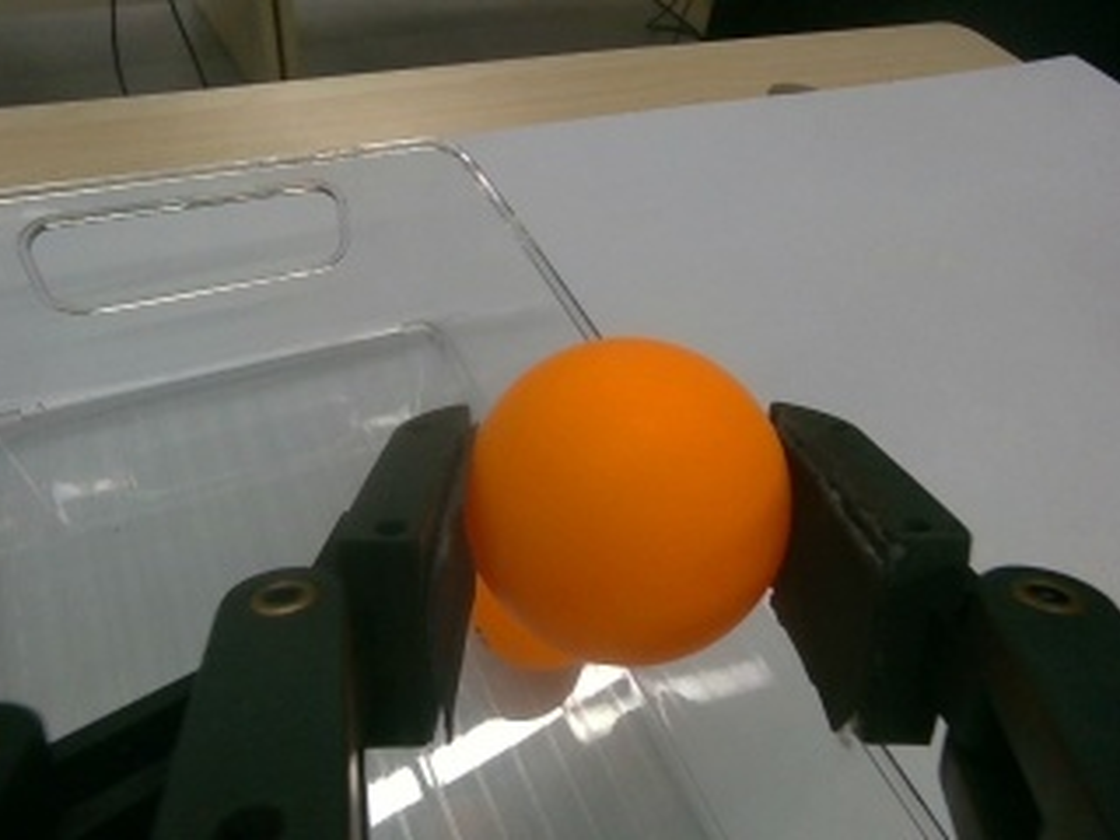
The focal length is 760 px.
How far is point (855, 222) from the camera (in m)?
0.38
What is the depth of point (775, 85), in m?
0.51
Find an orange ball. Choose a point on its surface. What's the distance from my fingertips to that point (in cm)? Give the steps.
Where the fingertips would meet: pixel (615, 463), depth ≈ 11.2 cm
Orange ball: pixel (628, 502), depth ≈ 7.0 cm
Forward = object depth - fingertip depth = 7.0 - 11.2 = -4.2 cm
Right of the fingertips ≈ -0.3 cm
Down from the fingertips ≈ 0.1 cm
Distance = sqrt(forward^2 + right^2 + down^2) = sqrt((-4.2)^2 + (-0.3)^2 + 0.1^2) = 4.2 cm
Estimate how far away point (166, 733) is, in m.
0.06
